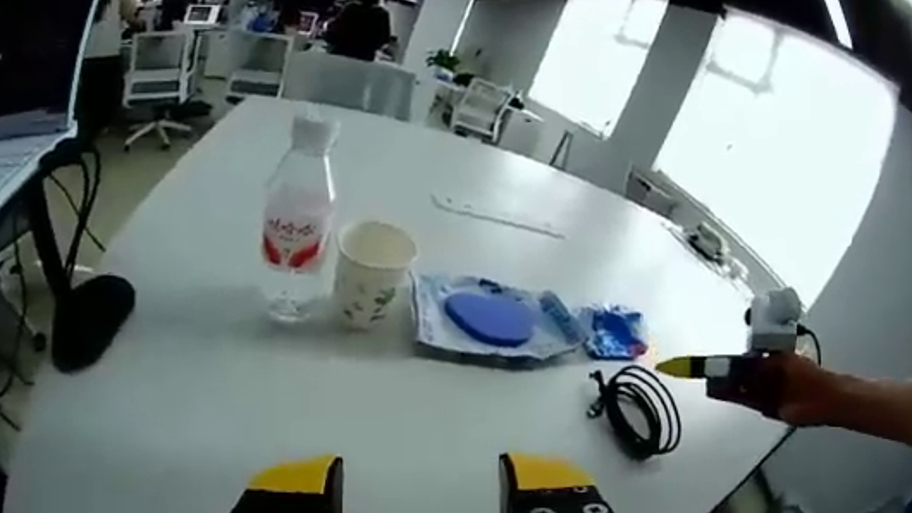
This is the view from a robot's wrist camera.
What's farther from the viewpoint: the paper cup @ (374, 271) or the blue disc @ (489, 319)? Answer: The blue disc is further.
What's farther from the viewpoint: the white round table @ (188, 405) or the thin white strip @ (498, 214)? Answer: The thin white strip is further.
Determine the physical width of the paper cup @ (374, 271). I need it in m. Round it. Answer: I'd say 0.06m.
how far away is the blue tissue packet @ (611, 331) from the camera in this shot
I need it in m. Round it. Answer: About 0.46m from the camera.
How long is the paper cup @ (374, 271) in actual size (m)? Round it. Answer: My estimate is 0.09m.
